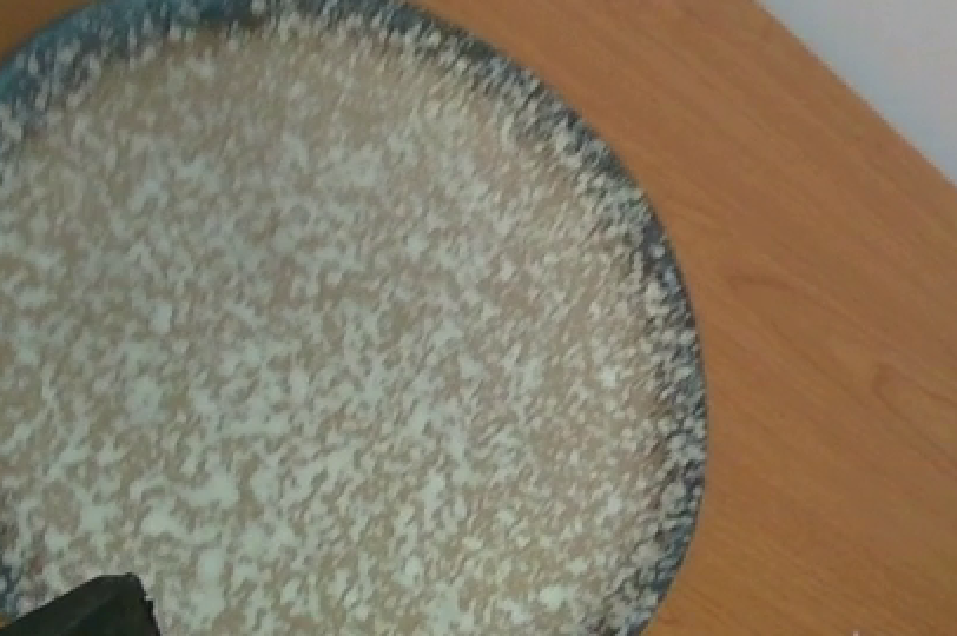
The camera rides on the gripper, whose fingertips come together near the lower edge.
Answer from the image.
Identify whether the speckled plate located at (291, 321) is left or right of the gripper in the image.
Relative to the gripper, the speckled plate located at (291, 321) is on the left.
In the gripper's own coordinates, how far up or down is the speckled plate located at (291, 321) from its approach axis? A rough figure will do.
The up/down offset of the speckled plate located at (291, 321) from the tool axis, in the gripper frame, is 6 centimeters down.
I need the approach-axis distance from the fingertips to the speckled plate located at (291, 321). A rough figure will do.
Measured along the approach axis, the fingertips are short of the speckled plate located at (291, 321) by 19 centimeters.
